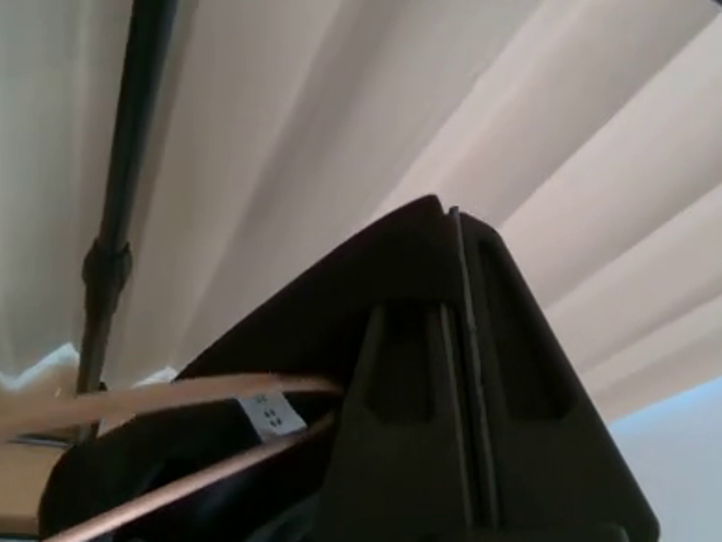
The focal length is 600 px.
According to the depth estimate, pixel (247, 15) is 22.1 inches from the camera.
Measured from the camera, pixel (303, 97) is 27.0 inches away.
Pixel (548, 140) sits 25.2 inches from the camera.
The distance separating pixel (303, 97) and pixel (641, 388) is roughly 33.9 inches.
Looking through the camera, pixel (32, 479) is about 43.4 inches away.
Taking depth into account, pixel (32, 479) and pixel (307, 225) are 28.7 inches apart.
